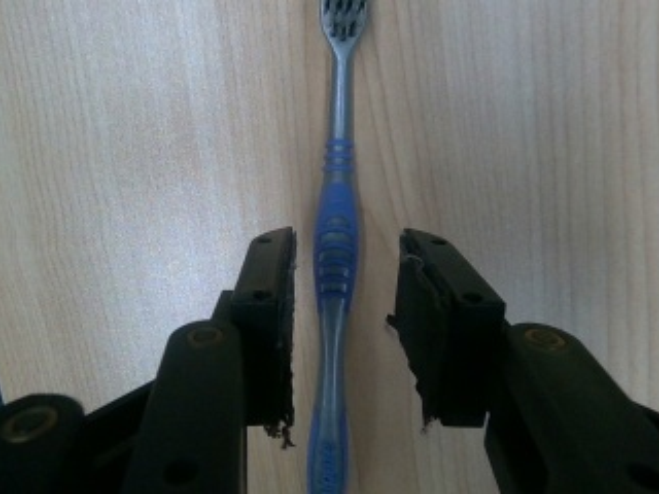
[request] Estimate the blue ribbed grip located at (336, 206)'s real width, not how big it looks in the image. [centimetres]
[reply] 1.1 cm
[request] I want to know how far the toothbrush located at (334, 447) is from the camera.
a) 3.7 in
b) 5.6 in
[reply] b) 5.6 in
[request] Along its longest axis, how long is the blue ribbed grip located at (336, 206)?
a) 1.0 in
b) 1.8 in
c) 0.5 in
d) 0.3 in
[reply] b) 1.8 in
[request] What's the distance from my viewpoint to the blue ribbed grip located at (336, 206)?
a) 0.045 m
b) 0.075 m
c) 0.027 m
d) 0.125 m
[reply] d) 0.125 m
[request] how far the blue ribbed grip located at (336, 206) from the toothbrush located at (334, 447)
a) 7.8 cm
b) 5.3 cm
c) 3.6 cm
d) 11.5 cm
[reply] a) 7.8 cm
